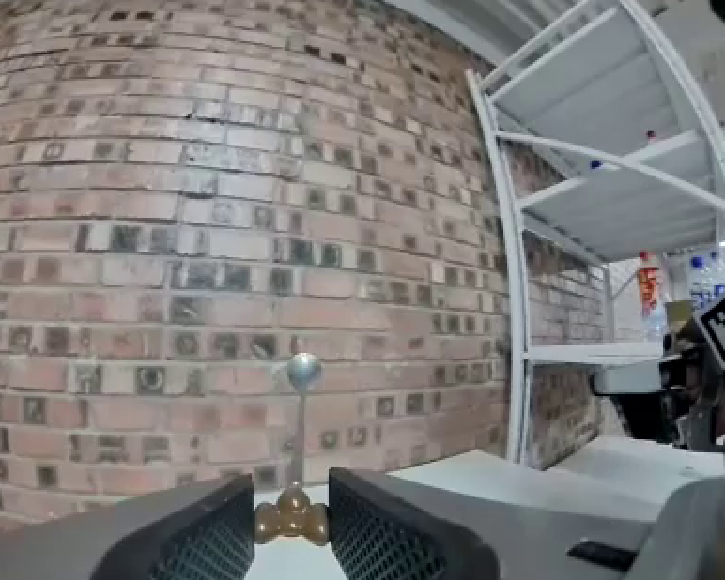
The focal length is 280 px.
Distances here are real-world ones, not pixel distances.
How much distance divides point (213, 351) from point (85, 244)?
0.30 metres

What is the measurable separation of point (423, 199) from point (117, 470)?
2.895ft

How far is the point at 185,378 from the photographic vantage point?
392 mm

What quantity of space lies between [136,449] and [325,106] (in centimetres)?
84.1

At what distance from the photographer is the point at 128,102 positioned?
417 mm

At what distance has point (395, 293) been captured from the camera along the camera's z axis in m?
0.64

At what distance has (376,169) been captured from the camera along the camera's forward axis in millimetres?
681

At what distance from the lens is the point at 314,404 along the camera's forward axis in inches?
19.63

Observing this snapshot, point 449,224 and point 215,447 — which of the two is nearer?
point 215,447

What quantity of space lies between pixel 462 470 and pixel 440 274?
460 millimetres

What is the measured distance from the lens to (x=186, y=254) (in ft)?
1.42

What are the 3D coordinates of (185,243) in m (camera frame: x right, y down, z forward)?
(-0.305, -0.091, 0.434)

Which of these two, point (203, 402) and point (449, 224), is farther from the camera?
point (449, 224)

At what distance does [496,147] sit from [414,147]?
0.31m

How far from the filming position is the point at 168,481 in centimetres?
33.7

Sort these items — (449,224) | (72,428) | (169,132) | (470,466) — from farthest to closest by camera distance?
(449,224) > (470,466) > (169,132) > (72,428)

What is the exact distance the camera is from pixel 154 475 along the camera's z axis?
32.8 centimetres

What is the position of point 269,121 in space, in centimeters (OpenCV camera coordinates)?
(-18.7, -38.0, 56.6)

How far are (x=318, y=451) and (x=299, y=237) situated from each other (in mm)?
421

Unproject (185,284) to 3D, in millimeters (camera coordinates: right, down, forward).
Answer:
(-299, -16, 422)

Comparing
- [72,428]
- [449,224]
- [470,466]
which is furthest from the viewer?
[449,224]

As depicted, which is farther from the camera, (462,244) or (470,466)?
(462,244)

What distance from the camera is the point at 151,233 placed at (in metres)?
0.41
